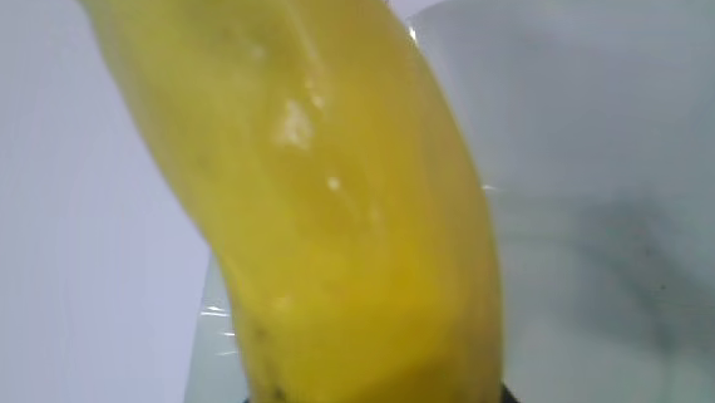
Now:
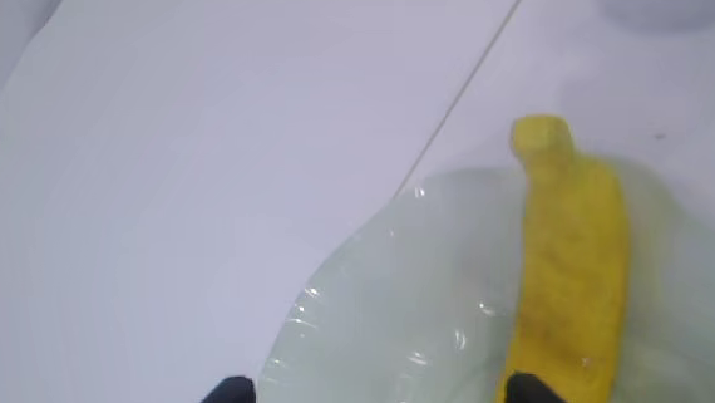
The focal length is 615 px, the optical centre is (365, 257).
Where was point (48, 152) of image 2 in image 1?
out of view
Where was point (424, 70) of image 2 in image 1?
out of view
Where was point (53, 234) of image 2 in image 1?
[8, 179]
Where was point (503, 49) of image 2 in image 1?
out of view
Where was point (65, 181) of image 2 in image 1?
[16, 122]
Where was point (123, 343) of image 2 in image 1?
[81, 286]
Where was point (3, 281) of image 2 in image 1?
out of view
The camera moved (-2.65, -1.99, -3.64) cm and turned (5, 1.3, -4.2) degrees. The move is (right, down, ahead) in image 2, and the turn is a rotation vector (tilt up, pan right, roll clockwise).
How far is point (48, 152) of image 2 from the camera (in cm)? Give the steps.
In image 1: out of view, so can't triangulate
Depth by eye ≈ 59.0 cm
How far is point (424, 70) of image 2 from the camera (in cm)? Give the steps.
In image 1: out of view, so can't triangulate
Depth by eye ≈ 34.4 cm
